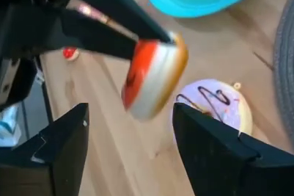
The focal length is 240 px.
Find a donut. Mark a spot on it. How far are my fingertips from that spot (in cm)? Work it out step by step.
Where the fingertips would meet: pixel (136, 117), depth ≈ 10.9 cm
Donut: pixel (154, 80), depth ≈ 10.5 cm
Ahead = object depth - fingertip depth = 10.5 - 10.9 = -0.4 cm
Right of the fingertips ≈ 0.8 cm
Down from the fingertips ≈ -1.7 cm
Distance = √(ahead² + right² + down²) = √((-0.4)² + 0.8² + (-1.7)²) = 1.9 cm
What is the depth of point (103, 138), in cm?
39.0
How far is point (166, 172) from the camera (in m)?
0.291
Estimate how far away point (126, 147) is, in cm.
34.8
